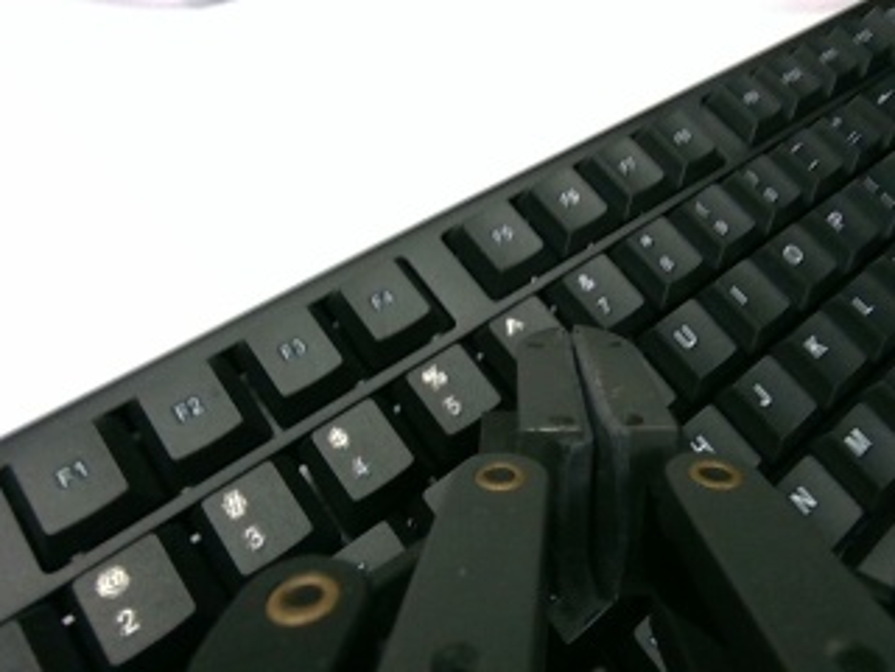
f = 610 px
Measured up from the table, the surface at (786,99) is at two centimetres.
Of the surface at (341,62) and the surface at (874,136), the surface at (341,62) is lower.
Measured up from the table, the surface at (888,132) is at two centimetres.
